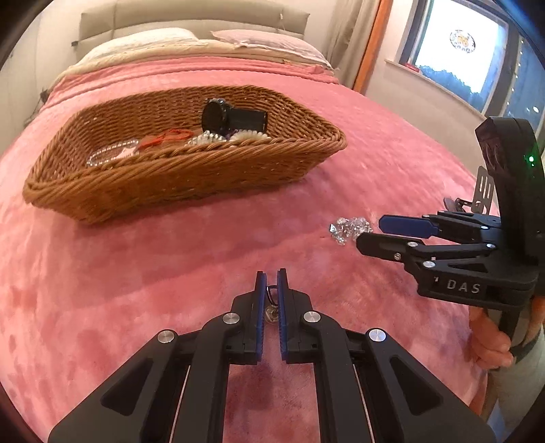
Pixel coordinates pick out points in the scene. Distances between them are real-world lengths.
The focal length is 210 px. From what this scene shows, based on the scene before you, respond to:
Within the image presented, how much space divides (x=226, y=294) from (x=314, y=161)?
0.135m

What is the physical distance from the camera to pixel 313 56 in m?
1.034

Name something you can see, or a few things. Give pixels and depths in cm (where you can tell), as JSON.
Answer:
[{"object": "basket", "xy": [191, 177], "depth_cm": 13.8}, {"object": "small ring", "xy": [269, 294]}]

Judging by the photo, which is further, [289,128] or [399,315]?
[289,128]

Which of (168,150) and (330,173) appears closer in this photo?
(168,150)

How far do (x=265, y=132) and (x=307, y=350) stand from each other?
209mm

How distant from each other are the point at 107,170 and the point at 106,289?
76 millimetres

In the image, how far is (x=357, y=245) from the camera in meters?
0.156

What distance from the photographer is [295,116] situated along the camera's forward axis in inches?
8.98

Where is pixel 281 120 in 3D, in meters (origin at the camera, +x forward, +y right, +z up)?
(0.245, 0.012, 0.134)

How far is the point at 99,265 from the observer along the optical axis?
0.110 meters

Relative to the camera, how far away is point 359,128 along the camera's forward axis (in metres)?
0.410

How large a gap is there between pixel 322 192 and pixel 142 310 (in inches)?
7.52

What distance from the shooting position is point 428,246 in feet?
0.350

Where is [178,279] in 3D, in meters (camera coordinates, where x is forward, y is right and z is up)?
(0.122, -0.060, -0.035)

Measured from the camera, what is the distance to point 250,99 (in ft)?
0.853

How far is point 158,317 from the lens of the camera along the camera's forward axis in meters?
0.102

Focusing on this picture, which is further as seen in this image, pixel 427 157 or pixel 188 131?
pixel 427 157
